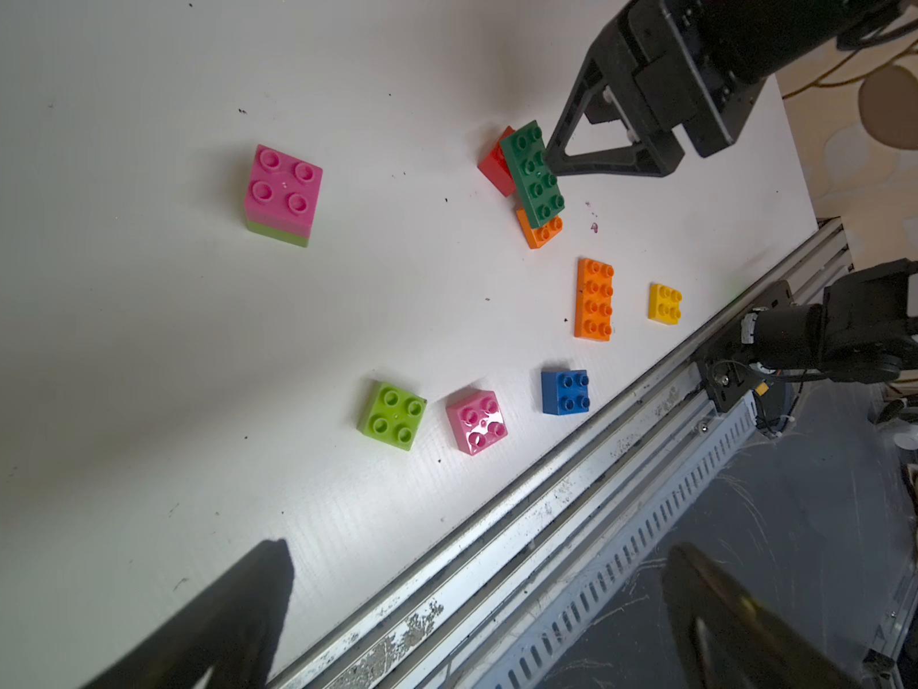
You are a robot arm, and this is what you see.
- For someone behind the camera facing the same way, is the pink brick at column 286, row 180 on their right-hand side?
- No
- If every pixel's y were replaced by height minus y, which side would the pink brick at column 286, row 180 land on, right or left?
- Left
